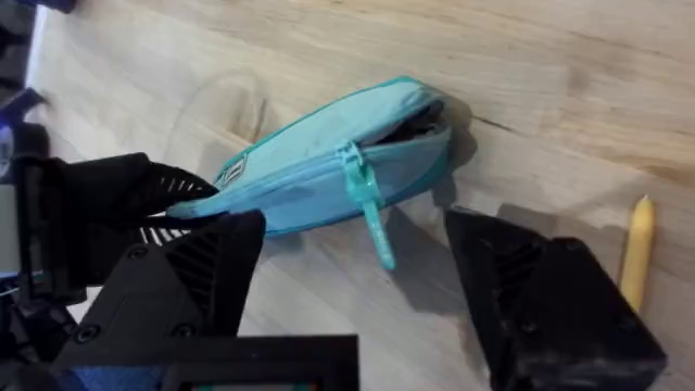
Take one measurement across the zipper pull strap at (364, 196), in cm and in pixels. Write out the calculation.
Actual size ≈ 7.0 cm
Edge pixels: (349, 144), (386, 269)
Apparent size = √((386 - 349)² + (269 - 144)²) = 130 px
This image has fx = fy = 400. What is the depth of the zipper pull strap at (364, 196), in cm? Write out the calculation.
Depth = focal length × actual size / apparent size = 400 × 7.0 / 130 = 21.5 cm
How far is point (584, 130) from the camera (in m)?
0.24
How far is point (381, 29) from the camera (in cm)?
31.7
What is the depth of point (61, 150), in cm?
63.3
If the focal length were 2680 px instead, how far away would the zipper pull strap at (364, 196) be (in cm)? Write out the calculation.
Depth = focal length × actual size / apparent size = 2680 × 7.0 / 130 = 144.3 cm
